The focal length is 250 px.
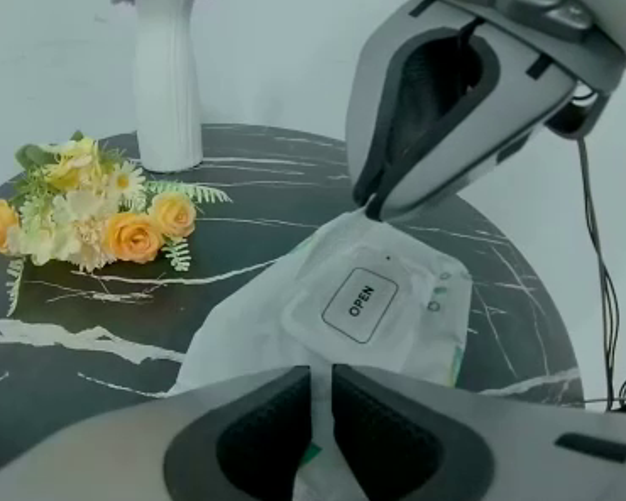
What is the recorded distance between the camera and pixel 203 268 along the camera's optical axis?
20.2cm

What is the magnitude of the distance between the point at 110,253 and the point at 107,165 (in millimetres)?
85

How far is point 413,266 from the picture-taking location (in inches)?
6.46

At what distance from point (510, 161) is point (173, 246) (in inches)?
21.93

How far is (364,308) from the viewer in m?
0.127

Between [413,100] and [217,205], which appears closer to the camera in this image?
[413,100]

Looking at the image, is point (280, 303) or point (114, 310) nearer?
point (280, 303)

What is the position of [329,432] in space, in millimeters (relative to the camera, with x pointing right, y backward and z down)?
(7, -104, 85)

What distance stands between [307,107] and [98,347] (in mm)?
639

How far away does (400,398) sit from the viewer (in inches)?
2.78

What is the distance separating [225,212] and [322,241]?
146 millimetres

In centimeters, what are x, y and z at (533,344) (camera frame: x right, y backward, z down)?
(20.2, -18.1, 8.8)

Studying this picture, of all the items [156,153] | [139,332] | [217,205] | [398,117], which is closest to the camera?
[398,117]

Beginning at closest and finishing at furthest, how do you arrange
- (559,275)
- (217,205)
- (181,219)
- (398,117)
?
1. (398,117)
2. (181,219)
3. (217,205)
4. (559,275)

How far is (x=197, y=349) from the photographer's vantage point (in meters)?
0.105

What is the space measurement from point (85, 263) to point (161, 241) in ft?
0.217

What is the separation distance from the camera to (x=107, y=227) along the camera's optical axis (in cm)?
15.4

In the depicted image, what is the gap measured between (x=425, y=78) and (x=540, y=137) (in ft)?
1.449

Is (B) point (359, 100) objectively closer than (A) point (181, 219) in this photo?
Yes

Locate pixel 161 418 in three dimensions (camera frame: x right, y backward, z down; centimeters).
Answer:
(-4.2, -5.8, 4.7)

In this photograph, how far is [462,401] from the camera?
0.204 ft

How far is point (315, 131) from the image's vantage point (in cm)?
61.2

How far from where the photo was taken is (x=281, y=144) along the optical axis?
0.478m
